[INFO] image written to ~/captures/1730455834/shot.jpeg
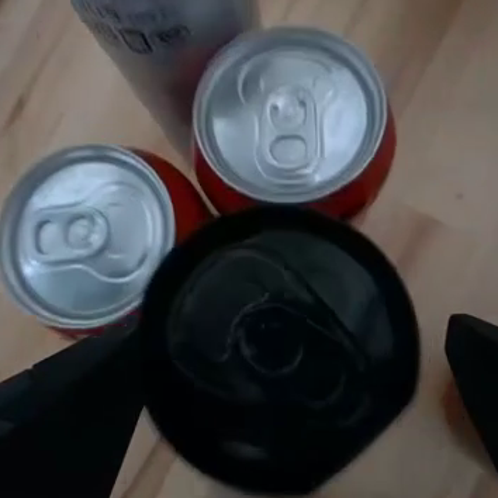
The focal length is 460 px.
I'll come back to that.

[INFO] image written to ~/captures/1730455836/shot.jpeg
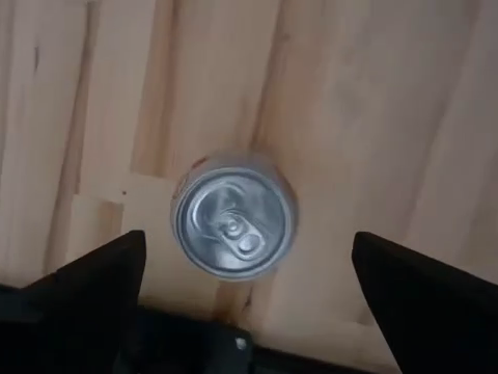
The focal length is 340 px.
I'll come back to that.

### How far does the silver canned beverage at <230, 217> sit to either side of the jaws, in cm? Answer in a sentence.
Seen from the wrist camera, the silver canned beverage at <230, 217> is offset from the fingertips by 0.6 cm to the left.

